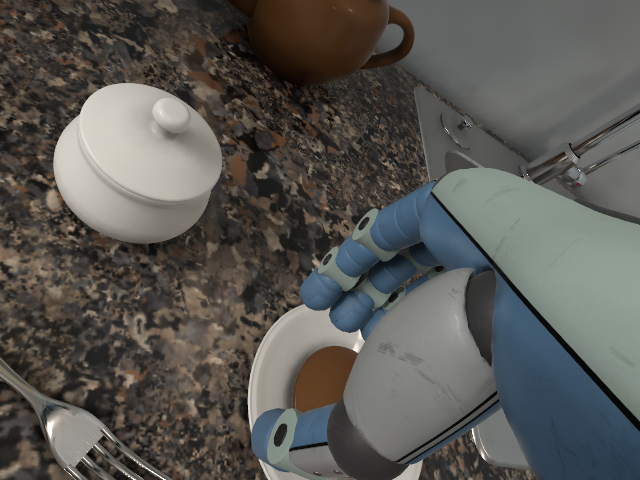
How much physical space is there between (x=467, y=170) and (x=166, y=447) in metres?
0.222

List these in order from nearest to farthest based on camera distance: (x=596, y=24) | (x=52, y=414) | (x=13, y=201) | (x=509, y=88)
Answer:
(x=52, y=414)
(x=13, y=201)
(x=596, y=24)
(x=509, y=88)

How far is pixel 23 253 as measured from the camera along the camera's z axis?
9.68 inches

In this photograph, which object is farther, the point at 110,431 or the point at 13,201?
the point at 13,201

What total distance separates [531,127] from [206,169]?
0.683 m

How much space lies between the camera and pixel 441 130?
645 mm

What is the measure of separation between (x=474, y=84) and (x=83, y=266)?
2.064 feet

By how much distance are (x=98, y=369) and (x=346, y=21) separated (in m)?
0.337

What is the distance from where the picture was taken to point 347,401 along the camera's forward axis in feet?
0.295

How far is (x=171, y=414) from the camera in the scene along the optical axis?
0.254 metres

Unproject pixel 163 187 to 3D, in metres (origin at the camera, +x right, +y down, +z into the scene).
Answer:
(-0.082, -0.027, 0.235)

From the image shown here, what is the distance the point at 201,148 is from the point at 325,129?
0.237 metres

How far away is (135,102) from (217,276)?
0.125 m

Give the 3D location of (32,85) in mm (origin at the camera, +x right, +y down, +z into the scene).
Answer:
(-188, -101, 295)

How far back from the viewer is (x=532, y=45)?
0.641m

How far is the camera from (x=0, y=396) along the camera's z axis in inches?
8.35

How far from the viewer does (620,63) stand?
0.665 metres

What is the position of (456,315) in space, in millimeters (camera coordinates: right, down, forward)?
(22, 12, 74)

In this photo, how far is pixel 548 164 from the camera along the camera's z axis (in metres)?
0.725

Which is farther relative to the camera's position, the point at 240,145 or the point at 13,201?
the point at 240,145

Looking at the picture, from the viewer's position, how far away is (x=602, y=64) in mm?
666

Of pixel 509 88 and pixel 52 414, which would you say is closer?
pixel 52 414

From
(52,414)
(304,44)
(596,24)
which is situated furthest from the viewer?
(596,24)
